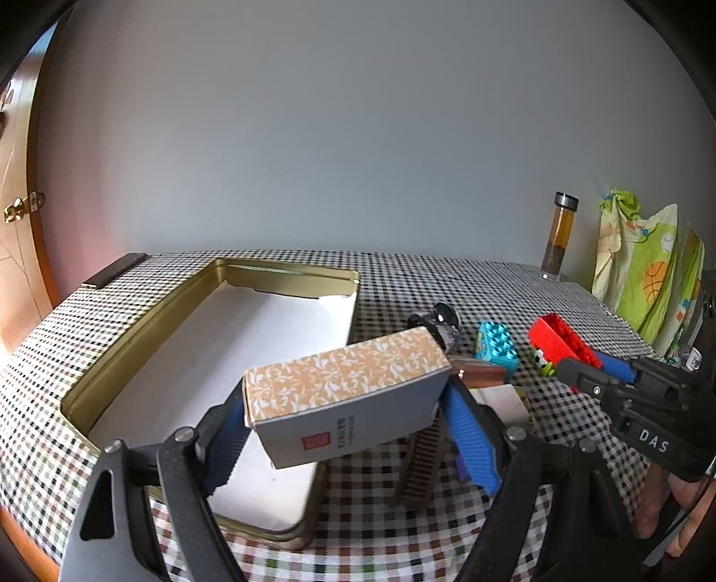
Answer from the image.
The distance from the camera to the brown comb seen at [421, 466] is 15.5 centimeters.
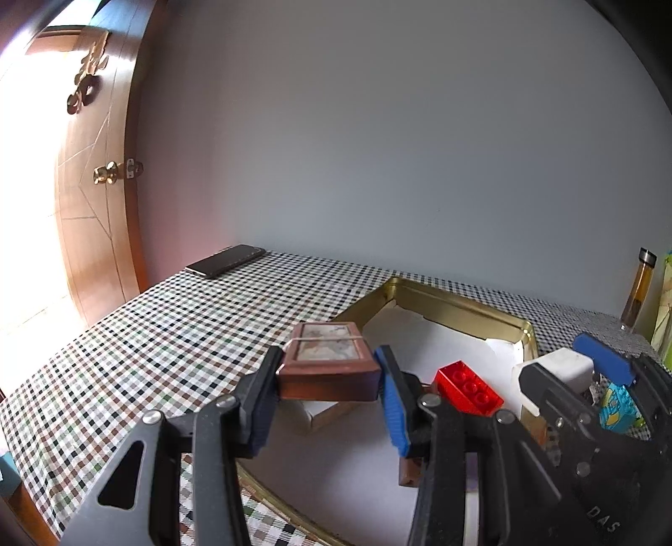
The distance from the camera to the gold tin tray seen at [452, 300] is 28.9 centimeters.
